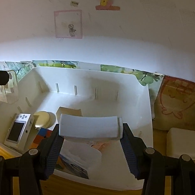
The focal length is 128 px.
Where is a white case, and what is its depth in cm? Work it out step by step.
Pixel: (90, 126)
Edge pixels: (59, 128), (123, 130)
Span in pixels = √((123 - 59)² + (130 - 128)²) = 64 px
True span ≈ 5.3 cm
Distance from the camera = focal length · true span / span in pixels = 128 · 5.3 / 64 = 10.6 cm
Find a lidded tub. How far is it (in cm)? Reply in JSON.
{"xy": [79, 156], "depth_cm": 15.1}
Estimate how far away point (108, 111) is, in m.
0.32
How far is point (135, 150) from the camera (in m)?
0.07
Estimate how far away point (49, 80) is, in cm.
36.6
